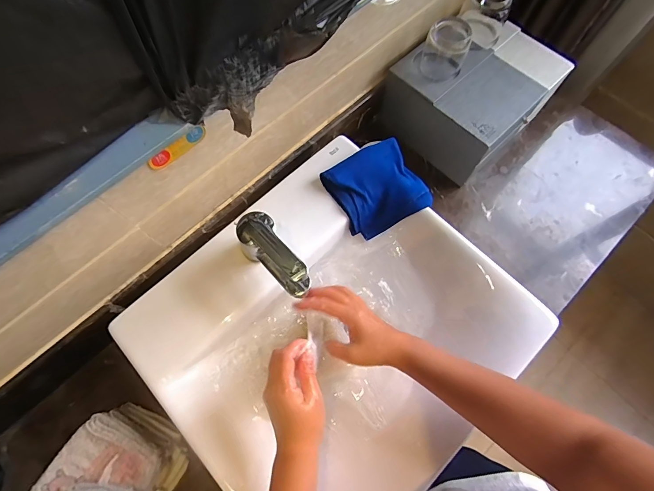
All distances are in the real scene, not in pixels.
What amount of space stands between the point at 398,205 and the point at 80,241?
42.8 cm

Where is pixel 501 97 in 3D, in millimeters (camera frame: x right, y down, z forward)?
(310, -264, 624)

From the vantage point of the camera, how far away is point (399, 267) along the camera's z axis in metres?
0.56

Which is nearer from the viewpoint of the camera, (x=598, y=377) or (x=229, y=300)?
(x=229, y=300)

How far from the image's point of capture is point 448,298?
0.52 m

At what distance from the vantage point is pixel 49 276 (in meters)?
0.42

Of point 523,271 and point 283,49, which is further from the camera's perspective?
point 523,271

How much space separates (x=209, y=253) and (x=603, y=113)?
1.15m

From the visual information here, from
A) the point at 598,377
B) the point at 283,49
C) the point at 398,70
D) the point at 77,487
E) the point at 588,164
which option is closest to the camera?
the point at 283,49

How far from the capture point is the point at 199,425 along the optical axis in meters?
0.44

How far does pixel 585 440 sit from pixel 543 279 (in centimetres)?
38.3

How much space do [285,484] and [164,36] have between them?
1.404 feet

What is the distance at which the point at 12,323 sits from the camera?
0.42 m

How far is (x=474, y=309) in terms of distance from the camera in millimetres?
506

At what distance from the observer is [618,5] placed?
71.9 cm

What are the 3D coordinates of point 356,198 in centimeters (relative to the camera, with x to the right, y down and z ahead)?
(4.6, -7.3, 53.6)

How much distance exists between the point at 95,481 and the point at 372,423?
36.6cm

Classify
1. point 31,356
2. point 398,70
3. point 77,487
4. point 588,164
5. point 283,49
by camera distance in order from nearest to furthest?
point 283,49
point 77,487
point 31,356
point 398,70
point 588,164

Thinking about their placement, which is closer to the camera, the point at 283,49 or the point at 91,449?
the point at 283,49

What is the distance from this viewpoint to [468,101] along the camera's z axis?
2.014 feet

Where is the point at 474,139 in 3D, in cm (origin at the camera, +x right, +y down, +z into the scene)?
(24.9, -18.0, 59.2)

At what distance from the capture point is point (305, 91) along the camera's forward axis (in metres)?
0.53

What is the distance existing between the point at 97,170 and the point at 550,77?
0.74 m
